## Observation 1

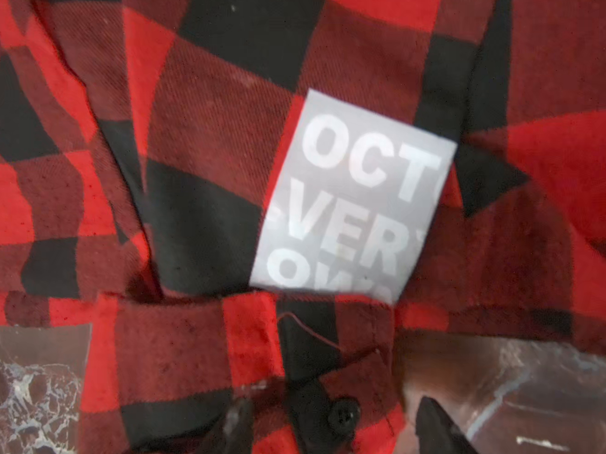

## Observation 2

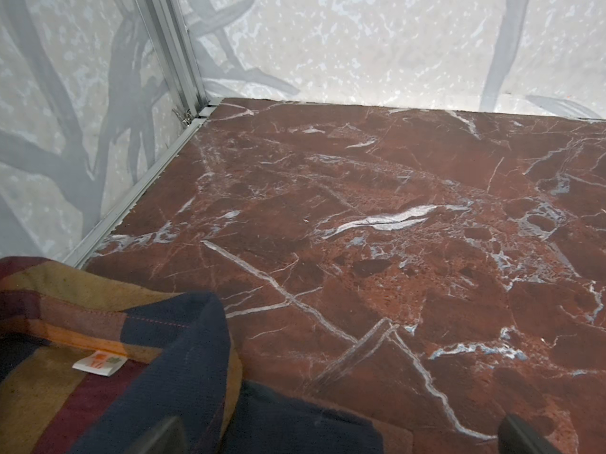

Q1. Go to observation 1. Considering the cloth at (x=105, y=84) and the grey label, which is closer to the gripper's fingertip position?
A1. The grey label.

